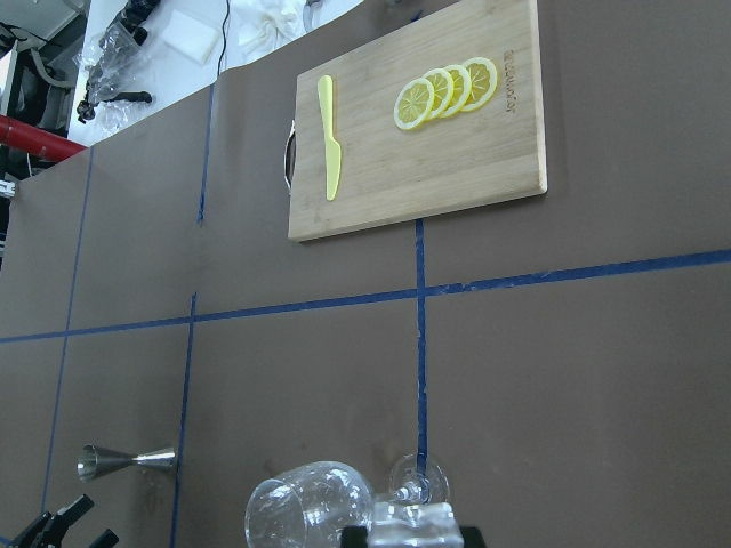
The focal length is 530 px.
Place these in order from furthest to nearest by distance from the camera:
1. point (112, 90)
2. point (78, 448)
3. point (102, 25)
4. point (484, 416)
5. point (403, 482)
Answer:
point (102, 25), point (112, 90), point (78, 448), point (403, 482), point (484, 416)

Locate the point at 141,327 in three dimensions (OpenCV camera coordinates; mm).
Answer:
(-377, 92, 882)

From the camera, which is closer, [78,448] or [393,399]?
[393,399]

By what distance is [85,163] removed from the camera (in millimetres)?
1132

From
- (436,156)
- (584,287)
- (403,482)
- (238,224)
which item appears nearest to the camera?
(584,287)

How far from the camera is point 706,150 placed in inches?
16.89

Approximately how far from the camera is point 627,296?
44.4 cm

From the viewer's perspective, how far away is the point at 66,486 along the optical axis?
926 millimetres

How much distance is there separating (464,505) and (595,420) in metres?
0.147

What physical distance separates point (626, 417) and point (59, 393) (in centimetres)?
99.2

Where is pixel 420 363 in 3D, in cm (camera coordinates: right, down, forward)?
(5.6, 9.5, 54.9)

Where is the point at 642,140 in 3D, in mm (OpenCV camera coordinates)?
(240, -115, 460)

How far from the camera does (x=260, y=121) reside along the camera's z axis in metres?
0.791

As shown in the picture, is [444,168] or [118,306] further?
[118,306]

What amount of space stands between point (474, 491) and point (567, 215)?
270 millimetres

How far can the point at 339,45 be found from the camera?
0.714 metres

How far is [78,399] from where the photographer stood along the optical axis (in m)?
0.961

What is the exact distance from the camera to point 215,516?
68.8 centimetres

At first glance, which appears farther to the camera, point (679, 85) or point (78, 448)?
point (78, 448)

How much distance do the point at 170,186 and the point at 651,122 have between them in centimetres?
73.9

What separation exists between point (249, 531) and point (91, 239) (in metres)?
0.852

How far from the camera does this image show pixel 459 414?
0.513m

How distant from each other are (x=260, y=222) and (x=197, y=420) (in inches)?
11.64
